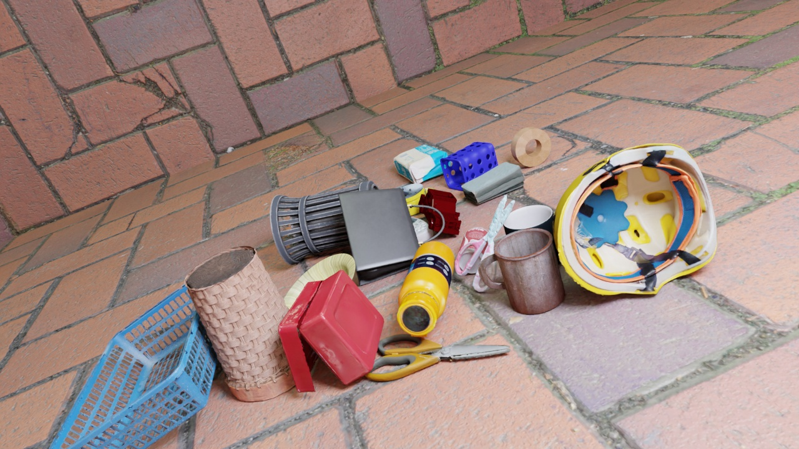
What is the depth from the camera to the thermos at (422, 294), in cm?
94.9
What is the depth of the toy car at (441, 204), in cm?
124.7
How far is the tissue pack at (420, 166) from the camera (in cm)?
161.1
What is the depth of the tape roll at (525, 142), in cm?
139.4
